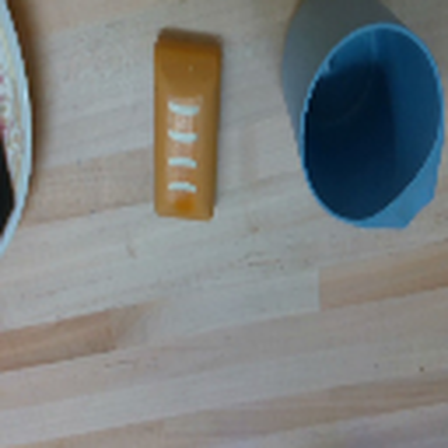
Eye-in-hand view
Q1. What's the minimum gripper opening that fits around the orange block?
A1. It's about 1.7 inches across.

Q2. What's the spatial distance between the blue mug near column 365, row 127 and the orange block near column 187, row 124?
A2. They're about 4.8 inches apart.

